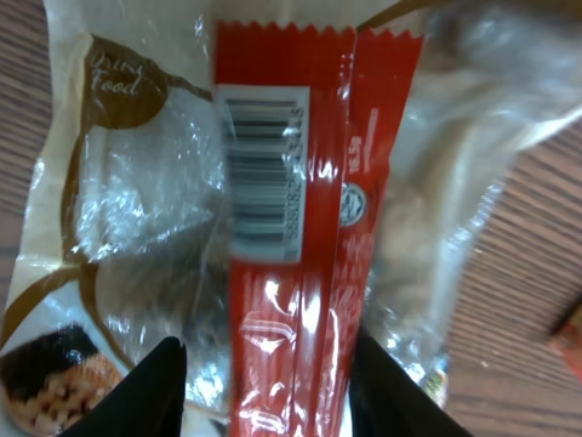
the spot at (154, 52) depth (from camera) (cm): 8.8
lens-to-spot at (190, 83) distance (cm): 9.2
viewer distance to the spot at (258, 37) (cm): 6.3
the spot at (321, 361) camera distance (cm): 8.2
